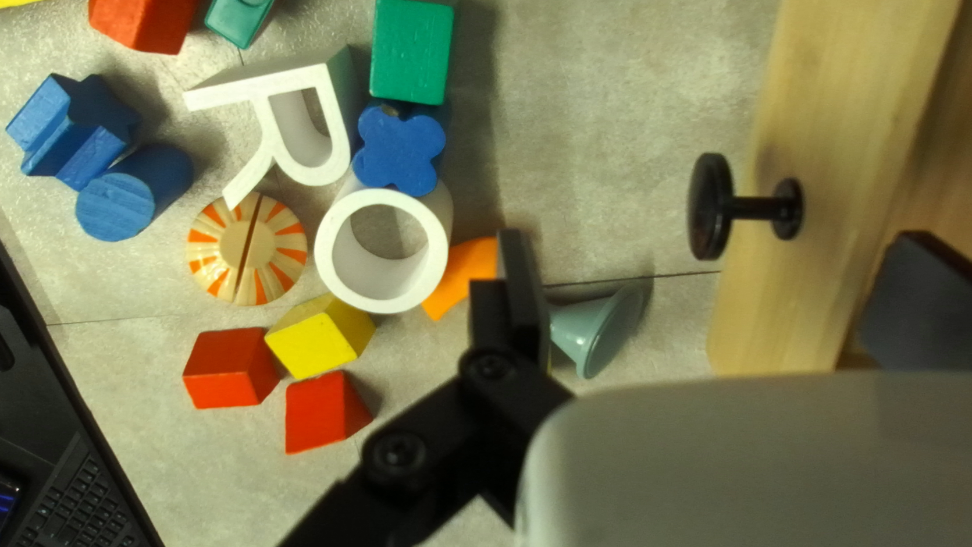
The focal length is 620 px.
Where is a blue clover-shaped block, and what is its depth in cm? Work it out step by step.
Location: (401, 127)
Edges: (393, 184), (406, 103)
Size in the image = √((406 − 393)² + (184 − 103)²) = 82 px
True size ≈ 3.5 cm
Distance from the camera = focal length × true size ÷ size in the image = 620 × 3.5 ÷ 82 = 26.5 cm
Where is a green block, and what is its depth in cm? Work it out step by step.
Location: (412, 35)
Edges: (374, 40), (449, 51)
Size in the image = √((449 − 374)² + (51 − 40)²) = 76 px
True size ≈ 3.1 cm
Distance from the camera = focal length × true size ÷ size in the image = 620 × 3.1 ÷ 76 = 25.3 cm
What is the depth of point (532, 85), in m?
0.285
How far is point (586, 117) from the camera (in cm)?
29.0
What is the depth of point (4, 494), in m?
0.740
